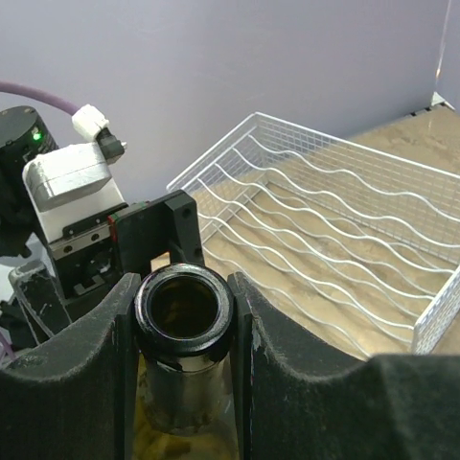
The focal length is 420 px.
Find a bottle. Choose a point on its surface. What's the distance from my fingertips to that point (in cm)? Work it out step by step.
Where the fingertips would meet: at (185, 279), depth: about 15.0 cm
Bottle: at (183, 299), depth: about 12.1 cm
Ahead = object depth - fingertip depth = 12.1 - 15.0 = -2.9 cm
Right of the fingertips: about 0.0 cm
Down from the fingertips: about 0.3 cm
Distance = sqrt(ahead^2 + right^2 + down^2) = sqrt((-2.9)^2 + 0.0^2 + 0.3^2) = 2.9 cm
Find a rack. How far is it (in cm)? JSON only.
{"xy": [358, 232], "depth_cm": 64.2}
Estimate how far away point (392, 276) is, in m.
0.577
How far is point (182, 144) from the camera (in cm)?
78.7
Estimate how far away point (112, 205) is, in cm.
28.2
